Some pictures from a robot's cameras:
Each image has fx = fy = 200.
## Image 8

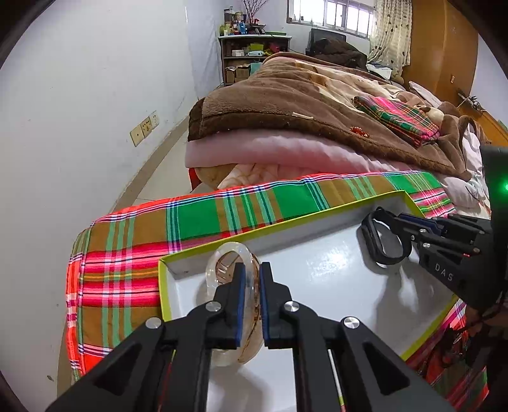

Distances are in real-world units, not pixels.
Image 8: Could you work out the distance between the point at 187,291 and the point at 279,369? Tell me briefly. Approximately 10.3 centimeters.
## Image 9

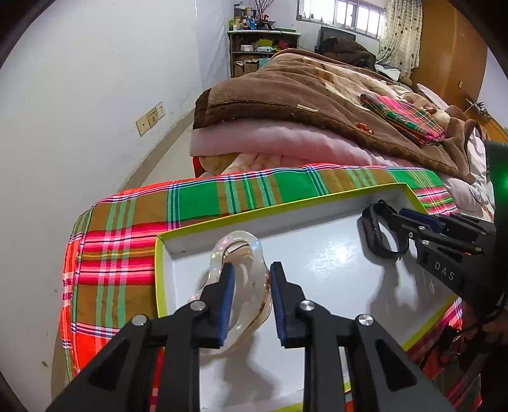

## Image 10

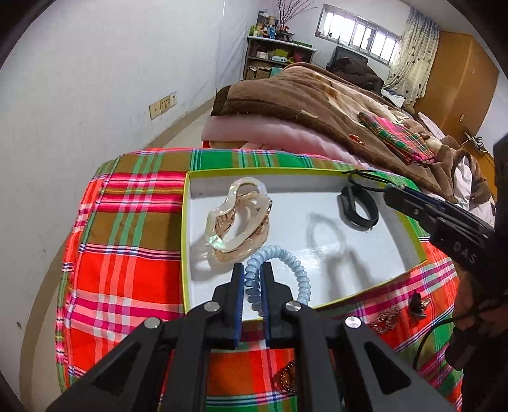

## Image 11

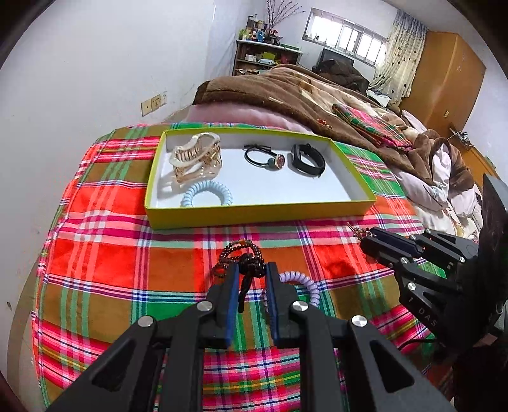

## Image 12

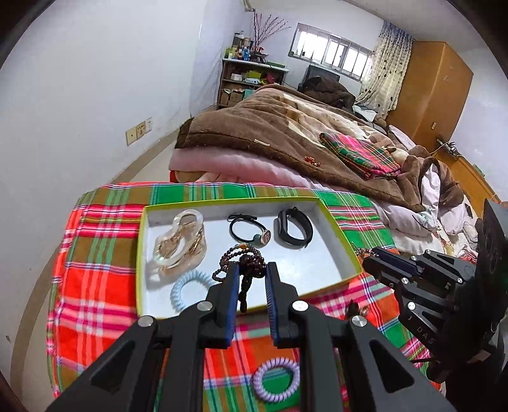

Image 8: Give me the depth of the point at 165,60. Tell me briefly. 81.7 centimeters.
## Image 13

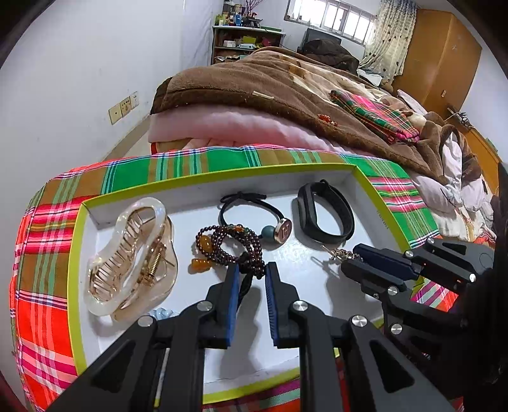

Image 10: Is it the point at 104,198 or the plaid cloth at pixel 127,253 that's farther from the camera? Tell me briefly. Probably the point at 104,198.
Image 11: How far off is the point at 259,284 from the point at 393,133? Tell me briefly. I get 100.1 centimeters.
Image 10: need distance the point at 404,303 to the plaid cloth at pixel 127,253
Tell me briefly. About 31.7 centimeters apart.
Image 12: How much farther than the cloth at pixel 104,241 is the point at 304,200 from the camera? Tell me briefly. The gap is 10.2 centimeters.
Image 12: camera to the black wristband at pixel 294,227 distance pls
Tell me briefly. Looks like 30.6 centimeters.
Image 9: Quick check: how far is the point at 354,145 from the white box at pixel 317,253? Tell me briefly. Straight line: 27.6 centimeters.
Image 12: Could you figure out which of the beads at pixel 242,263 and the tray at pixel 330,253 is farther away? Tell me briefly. The tray lies farther out.
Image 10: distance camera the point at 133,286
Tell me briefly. It's about 14.4 centimeters away.
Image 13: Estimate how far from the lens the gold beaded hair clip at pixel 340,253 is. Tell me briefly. It's roughly 15.4 centimeters from the lens.
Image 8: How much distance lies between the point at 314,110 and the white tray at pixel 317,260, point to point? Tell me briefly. Looks like 33.2 centimeters.
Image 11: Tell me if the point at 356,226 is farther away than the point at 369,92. Nope.
